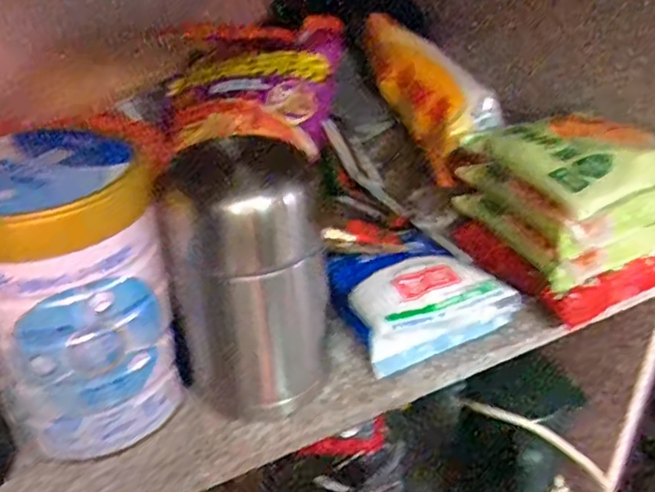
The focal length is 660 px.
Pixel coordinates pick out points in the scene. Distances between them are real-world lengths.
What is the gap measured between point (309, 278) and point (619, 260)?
0.894 ft

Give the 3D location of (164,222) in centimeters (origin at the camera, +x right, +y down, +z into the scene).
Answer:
(-10.3, -1.5, 42.5)

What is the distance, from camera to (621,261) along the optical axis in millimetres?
550

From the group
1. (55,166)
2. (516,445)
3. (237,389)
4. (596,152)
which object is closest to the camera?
(55,166)

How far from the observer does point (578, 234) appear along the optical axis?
51.2 cm

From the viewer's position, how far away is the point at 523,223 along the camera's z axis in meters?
0.56

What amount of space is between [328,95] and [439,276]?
0.25 metres

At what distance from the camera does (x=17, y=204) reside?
0.38 meters

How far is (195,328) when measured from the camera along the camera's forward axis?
458 mm

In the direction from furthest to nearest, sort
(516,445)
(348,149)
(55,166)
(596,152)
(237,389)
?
(516,445), (348,149), (596,152), (237,389), (55,166)

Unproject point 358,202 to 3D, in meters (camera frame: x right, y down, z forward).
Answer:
(0.029, -0.041, 0.619)

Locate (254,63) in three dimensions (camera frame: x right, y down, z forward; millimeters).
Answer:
(-75, -188, 688)

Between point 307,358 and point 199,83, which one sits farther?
point 199,83

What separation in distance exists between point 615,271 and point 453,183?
17.0 cm

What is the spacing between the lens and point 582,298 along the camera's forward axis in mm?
542

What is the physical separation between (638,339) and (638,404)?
7.9 centimetres

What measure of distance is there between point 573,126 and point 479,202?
0.11 m

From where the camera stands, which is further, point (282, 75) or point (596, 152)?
point (282, 75)

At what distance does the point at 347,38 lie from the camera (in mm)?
731

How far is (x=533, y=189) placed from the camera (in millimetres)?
536

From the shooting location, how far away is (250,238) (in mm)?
422

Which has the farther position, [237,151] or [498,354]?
[498,354]

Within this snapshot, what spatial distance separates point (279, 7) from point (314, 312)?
407mm
